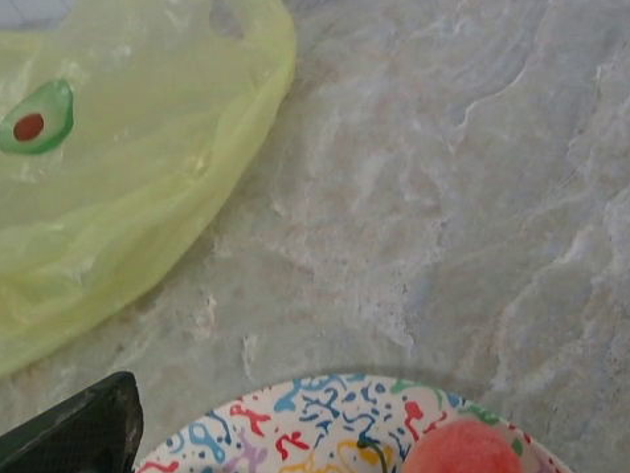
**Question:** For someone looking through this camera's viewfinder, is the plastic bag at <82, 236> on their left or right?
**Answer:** Left.

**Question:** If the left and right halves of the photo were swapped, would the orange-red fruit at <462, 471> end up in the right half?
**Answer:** No.

